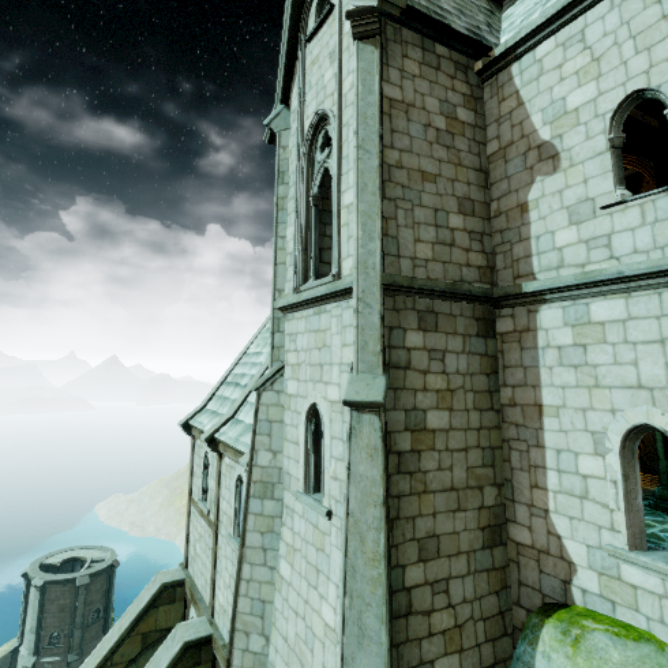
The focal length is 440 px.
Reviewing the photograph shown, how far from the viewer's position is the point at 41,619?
3598 cm

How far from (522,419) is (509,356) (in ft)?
3.95

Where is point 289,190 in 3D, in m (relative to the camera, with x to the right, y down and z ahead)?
(-1.17, -3.79, 11.02)

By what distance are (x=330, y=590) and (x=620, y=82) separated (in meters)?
10.2

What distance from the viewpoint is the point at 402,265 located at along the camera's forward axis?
26.2 ft

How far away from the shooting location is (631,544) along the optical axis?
706 cm

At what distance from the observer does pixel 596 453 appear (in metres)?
7.48

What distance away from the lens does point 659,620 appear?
22.2 ft

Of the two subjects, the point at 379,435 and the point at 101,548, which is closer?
the point at 379,435

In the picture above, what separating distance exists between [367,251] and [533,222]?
3.45 metres

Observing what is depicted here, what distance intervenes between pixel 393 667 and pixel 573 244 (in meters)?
7.49

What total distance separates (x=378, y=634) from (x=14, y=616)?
90292mm

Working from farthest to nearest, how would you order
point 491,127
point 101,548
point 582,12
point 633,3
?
point 101,548, point 491,127, point 582,12, point 633,3

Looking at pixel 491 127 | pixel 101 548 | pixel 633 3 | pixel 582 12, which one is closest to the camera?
pixel 633 3

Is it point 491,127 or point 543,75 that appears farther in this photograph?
point 491,127

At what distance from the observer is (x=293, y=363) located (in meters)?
10.3

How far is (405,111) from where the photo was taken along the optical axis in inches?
330

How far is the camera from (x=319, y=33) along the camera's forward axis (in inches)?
395

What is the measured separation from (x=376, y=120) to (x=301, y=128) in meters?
3.35

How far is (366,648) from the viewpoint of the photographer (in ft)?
22.1

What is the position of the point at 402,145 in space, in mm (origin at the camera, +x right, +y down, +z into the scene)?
(1334, -3714, 8260)

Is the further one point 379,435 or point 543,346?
point 543,346

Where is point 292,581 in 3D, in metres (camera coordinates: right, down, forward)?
(-0.90, 5.14, 9.69)
